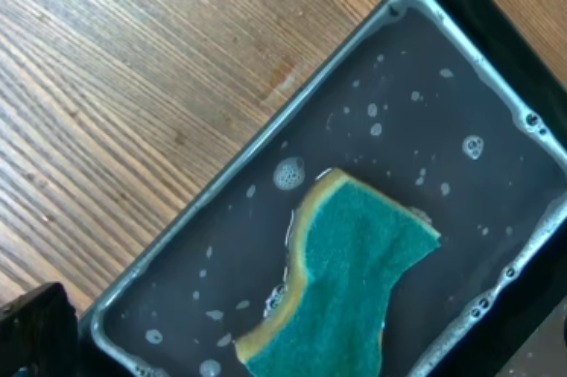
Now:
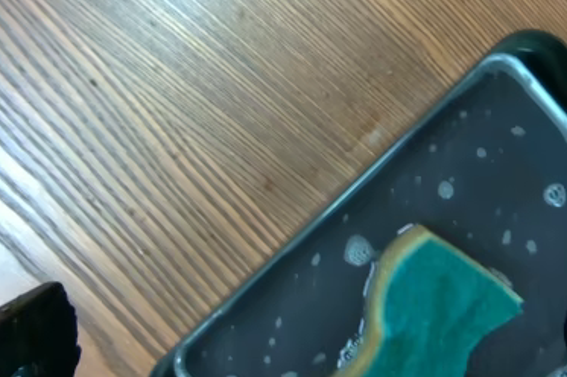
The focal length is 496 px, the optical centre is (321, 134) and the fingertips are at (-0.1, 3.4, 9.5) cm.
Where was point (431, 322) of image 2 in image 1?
[352, 263]
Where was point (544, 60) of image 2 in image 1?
out of view
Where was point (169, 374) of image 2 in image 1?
[87, 341]
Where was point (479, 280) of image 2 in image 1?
[397, 219]
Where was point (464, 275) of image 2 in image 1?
[382, 215]
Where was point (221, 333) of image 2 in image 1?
[141, 293]
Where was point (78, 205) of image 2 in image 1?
out of view
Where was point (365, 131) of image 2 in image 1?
[278, 77]
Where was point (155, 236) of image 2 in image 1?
[60, 201]
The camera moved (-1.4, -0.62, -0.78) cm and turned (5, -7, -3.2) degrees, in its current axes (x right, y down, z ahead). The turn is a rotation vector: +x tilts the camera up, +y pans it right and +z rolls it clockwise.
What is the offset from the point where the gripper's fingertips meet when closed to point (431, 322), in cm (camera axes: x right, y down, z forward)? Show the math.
Same point in image 1: (352, 263)
Lens distortion: small, but there's too little parallax to triangulate reliably
Depth ~ 24.8 cm
Right of the camera = (x - centre x) * depth / focal length = (431 - 321) * 24.8 / 496 = 5.5 cm
Down from the camera = (y - centre y) * depth / focal length = (322 - 134) * 24.8 / 496 = 9.4 cm
Offset = (right, down, depth) - fingertips = (5.5, 9.4, 24.8) - (-0.1, 3.4, 9.5) = (5.6, 6.0, 15.3) cm
Would the fingertips close on that exact spot? no
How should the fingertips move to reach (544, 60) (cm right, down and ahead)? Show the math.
Same point in image 1: out of view, so can't triangulate
Depth ~ 26.9 cm
Right of the camera = (x - centre x) * depth / focal length = (544 - 321) * 26.9 / 496 = 12.1 cm
Down from the camera = (y - centre y) * depth / focal length = (60 - 134) * 26.9 / 496 = -4.0 cm
Offset = (right, down, depth) - fingertips = (12.1, -4.0, 26.9) - (-0.1, 3.4, 9.5) = (12.2, -7.4, 17.4) cm
Would the fingertips close on that exact spot? no
